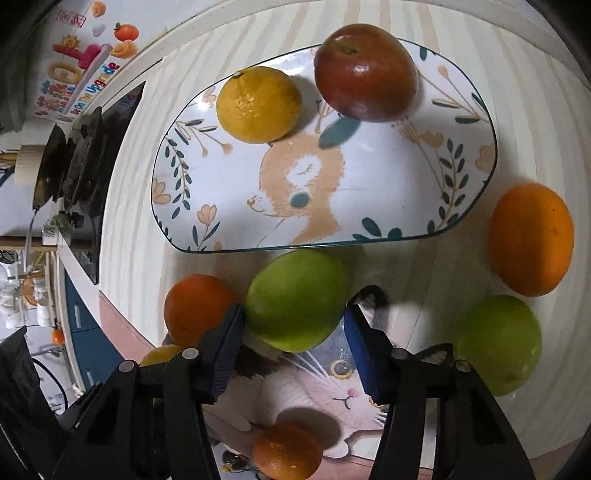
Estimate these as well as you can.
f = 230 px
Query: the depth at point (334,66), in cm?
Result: ~9.0 centimetres
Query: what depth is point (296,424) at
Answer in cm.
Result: ~15.6 centimetres
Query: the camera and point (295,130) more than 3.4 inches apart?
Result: yep
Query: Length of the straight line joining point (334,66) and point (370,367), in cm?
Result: ~14.1 centimetres
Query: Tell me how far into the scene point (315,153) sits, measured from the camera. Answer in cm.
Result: ~14.7 centimetres
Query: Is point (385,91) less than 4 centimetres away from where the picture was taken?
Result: nope
